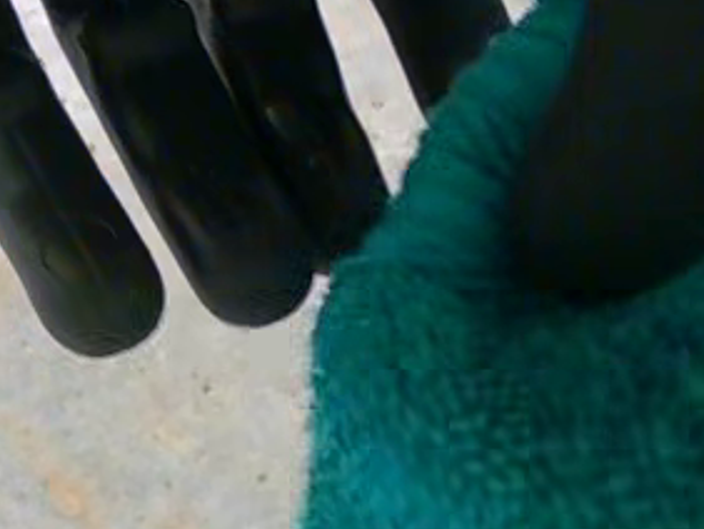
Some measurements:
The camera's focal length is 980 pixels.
How far into the scene is the spot at pixel (123,475), counting from the camera?
(1) 35 inches
(2) 22 inches
=> (2)
Depth estimate for the spot at pixel (26,323), please.
(1) 78 inches
(2) 13 inches
(3) 23 inches
(4) 42 inches
=> (3)
Need depth of the spot at pixel (151,510) from the camera.
(1) 21 inches
(2) 31 inches
=> (1)
Camera distance of the spot at pixel (46,395)?
(1) 11 inches
(2) 22 inches
(3) 5 inches
(4) 2 inches
=> (2)
The spot at pixel (358,28) is how far from the camera?
(1) 114 inches
(2) 54 inches
(3) 25 inches
(4) 243 inches
=> (3)
